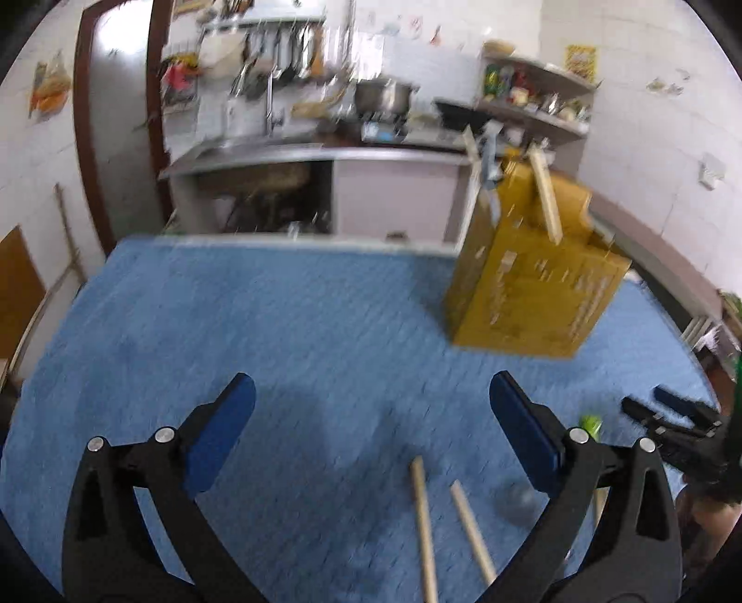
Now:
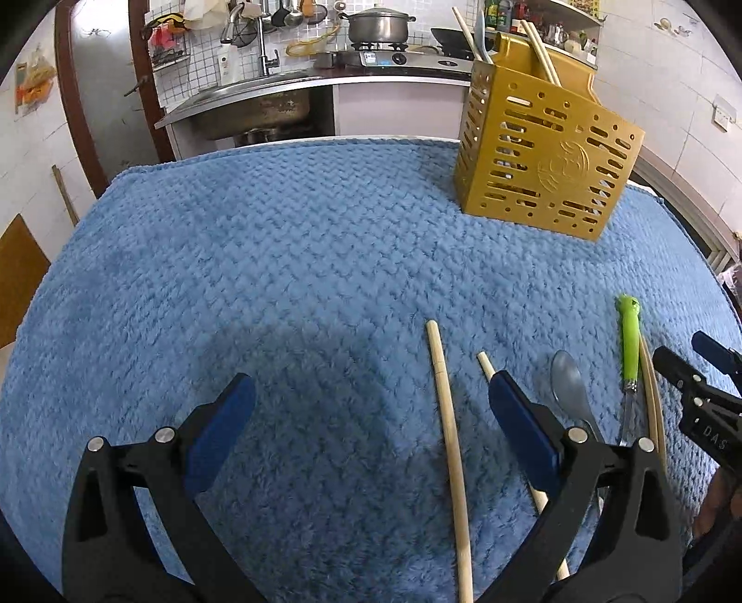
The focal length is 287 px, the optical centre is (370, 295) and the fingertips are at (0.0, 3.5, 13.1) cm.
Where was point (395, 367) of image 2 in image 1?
[380, 495]
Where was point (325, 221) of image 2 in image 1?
[324, 352]
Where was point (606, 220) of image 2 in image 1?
[584, 338]
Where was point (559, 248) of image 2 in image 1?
[534, 375]
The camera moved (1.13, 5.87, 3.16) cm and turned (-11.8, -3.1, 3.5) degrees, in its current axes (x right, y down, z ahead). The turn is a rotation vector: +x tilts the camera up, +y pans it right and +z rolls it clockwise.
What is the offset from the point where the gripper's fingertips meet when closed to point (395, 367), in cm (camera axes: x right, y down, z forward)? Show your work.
Match in image 1: (380, 495)
Lens distortion: too large to triangulate
Estimated depth ~ 14.3 cm
Right of the camera = (x - centre x) * depth / focal length = (395 - 370) * 14.3 / 287 = 1.2 cm
Down from the camera = (y - centre y) * depth / focal length = (367 - 295) * 14.3 / 287 = 3.6 cm
Offset = (right, down, depth) - fingertips = (1.2, 3.6, 14.3) - (0.0, 3.5, 13.1) = (1.2, 0.1, 1.2) cm
If I closed now, would that point be between the fingertips? maybe
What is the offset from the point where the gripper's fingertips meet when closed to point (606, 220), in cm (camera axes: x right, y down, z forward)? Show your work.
Match in image 1: (584, 338)
Lens distortion: too large to triangulate
Estimated depth ~ 20.0 cm
Right of the camera ~ 22.9 cm
Down from the camera ~ -7.3 cm
Offset = (right, down, depth) - fingertips = (22.9, -7.3, 20.0) - (0.0, 3.5, 13.1) = (22.9, -10.8, 6.9) cm
If I closed now, would that point be between the fingertips? no
